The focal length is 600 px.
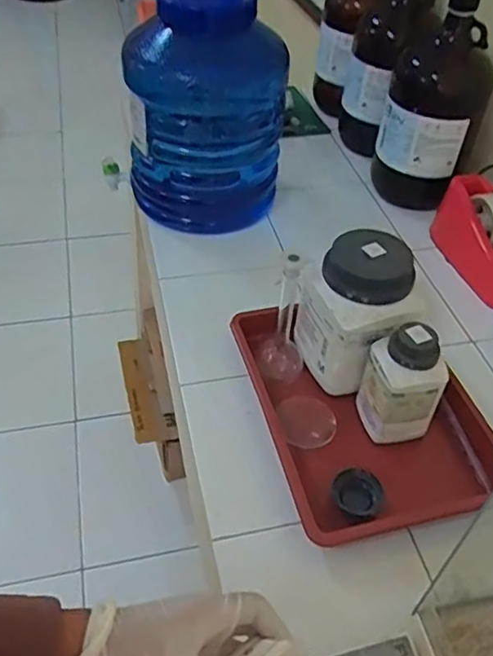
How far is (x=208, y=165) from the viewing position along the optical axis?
887 millimetres

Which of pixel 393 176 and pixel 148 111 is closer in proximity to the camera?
pixel 148 111

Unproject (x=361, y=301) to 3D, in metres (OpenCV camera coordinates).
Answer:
(0.126, -0.030, 0.658)

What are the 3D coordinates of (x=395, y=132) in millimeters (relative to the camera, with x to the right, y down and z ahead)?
(246, -324, 987)

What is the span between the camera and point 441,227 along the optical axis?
98.4 centimetres

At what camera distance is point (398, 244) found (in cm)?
67.2

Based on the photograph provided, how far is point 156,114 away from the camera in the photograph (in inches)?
34.27

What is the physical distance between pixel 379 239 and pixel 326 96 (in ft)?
2.647

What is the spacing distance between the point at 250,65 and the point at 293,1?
1329 millimetres

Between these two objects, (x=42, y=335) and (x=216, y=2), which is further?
(x=42, y=335)

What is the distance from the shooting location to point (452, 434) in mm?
713

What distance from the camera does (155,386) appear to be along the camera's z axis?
1.483m

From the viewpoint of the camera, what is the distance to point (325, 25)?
4.018 ft

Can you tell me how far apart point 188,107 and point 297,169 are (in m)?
0.375

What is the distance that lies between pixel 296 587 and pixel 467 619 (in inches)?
5.94

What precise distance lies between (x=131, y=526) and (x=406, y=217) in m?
1.287

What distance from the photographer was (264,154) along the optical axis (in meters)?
0.904

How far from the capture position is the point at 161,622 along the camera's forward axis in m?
0.395

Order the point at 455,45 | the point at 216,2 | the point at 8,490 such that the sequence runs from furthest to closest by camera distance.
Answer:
1. the point at 8,490
2. the point at 455,45
3. the point at 216,2

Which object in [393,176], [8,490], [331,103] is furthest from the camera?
[8,490]

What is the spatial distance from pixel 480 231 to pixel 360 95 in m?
0.373

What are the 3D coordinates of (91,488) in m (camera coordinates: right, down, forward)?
(-0.451, 0.465, 1.761)

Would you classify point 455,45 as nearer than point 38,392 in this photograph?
Yes
